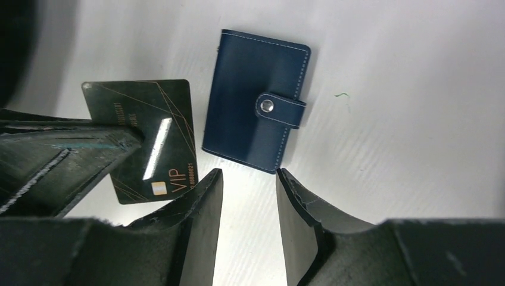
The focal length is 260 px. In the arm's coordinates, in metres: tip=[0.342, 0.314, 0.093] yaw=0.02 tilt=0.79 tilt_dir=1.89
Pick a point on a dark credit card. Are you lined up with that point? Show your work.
Dark credit card: pixel (146, 104)
Where the gripper would land if it went straight down: (271, 153)
Offset right in the picture ≈ -0.052 m
Offset up in the picture ≈ 0.039 m
Picture right, in the arm's axes = (cos(yaw), sin(yaw)) = (cos(0.02), sin(0.02)) = (1.000, 0.020)
Picture up, in the arm's axes = (-sin(yaw), cos(yaw)) = (-0.020, 1.000)
Move = offset right · picture right + offset up · picture up = -0.052 · (1.000, 0.020) + 0.039 · (-0.020, 1.000) = (-0.053, 0.038) m
Goal = tip + move = (0.342, 0.314) + (-0.053, 0.038) = (0.289, 0.352) m
Distance to move = √((-0.053)² + 0.038²) = 0.065 m
Lined up (within 0.02 m)? 0.065 ≥ 0.02, so no
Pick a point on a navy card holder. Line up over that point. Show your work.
Navy card holder: pixel (256, 108)
Where the gripper would land if it went straight down: (271, 153)
Offset right in the picture ≈ -0.010 m
Offset up in the picture ≈ 0.036 m
Picture right, in the arm's axes = (cos(yaw), sin(yaw)) = (cos(0.02), sin(0.02)) = (1.000, 0.020)
Picture up, in the arm's axes = (-sin(yaw), cos(yaw)) = (-0.020, 1.000)
Move = offset right · picture right + offset up · picture up = -0.010 · (1.000, 0.020) + 0.036 · (-0.020, 1.000) = (-0.011, 0.036) m
Goal = tip + move = (0.342, 0.314) + (-0.011, 0.036) = (0.331, 0.350) m
Distance to move = √((-0.011)² + 0.036²) = 0.038 m
Lined up before moving (within 0.02 m)? 0.038 ≥ 0.02, so no
